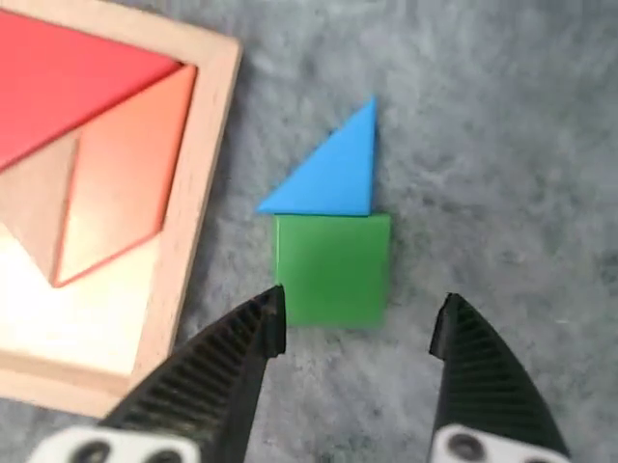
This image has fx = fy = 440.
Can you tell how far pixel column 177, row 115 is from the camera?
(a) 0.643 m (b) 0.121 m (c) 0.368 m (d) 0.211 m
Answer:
(b)
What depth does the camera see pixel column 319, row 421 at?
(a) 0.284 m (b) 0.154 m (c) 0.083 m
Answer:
(b)
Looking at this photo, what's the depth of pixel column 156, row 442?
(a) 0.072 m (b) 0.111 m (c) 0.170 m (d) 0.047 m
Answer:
(a)
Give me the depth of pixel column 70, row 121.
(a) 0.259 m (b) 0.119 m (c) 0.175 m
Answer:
(b)
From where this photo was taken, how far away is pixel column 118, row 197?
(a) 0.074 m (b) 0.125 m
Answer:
(b)
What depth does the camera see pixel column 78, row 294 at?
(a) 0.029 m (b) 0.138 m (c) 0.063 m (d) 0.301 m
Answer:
(b)
